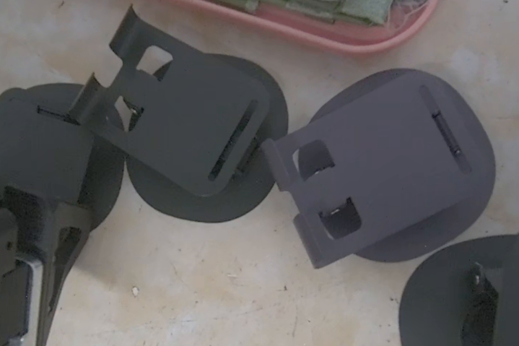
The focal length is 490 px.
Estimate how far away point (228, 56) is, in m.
0.251
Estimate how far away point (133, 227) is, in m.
0.251
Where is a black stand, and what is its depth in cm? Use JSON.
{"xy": [208, 105], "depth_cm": 23.3}
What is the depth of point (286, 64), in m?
0.246
